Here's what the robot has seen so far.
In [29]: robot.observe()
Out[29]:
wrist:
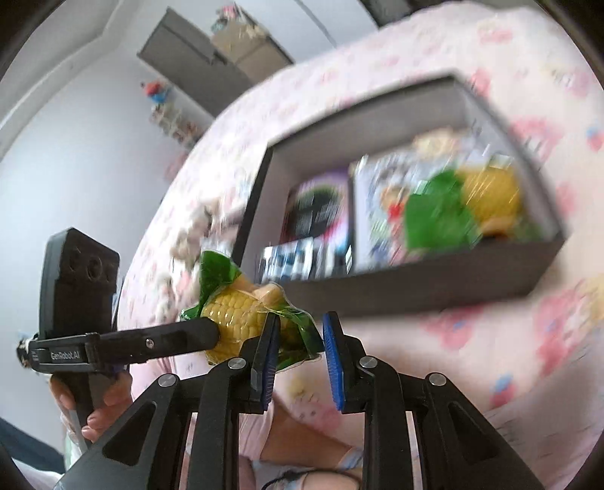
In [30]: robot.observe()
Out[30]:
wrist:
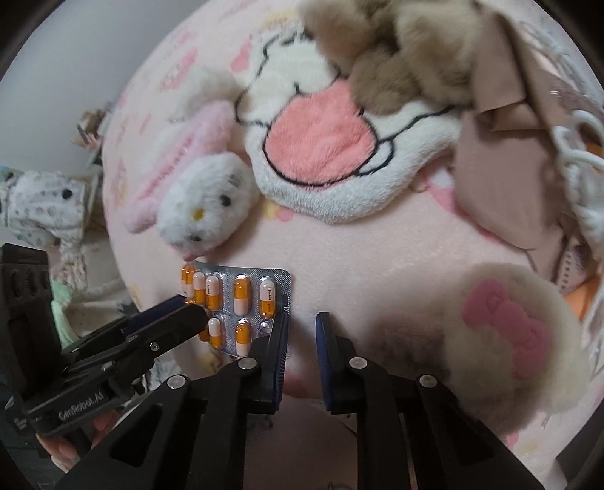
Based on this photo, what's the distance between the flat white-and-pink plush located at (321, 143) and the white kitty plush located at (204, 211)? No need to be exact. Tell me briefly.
About 0.08 meters apart.
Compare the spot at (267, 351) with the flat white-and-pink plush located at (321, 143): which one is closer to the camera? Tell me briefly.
It's the spot at (267, 351).
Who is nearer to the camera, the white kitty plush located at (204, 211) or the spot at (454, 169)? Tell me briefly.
It looks like the spot at (454, 169) is nearer.
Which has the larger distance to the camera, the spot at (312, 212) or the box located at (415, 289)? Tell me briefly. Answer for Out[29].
Looks like the spot at (312, 212).
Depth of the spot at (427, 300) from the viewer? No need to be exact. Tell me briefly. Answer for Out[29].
Somewhere near 0.17 meters.
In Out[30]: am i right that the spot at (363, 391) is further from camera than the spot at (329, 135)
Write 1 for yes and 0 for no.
0
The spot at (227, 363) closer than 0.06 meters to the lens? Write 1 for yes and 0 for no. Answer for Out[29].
0
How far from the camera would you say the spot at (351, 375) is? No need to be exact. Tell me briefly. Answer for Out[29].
I'd estimate 0.07 meters.
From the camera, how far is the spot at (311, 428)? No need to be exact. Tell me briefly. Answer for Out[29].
Somewhere near 0.21 meters.
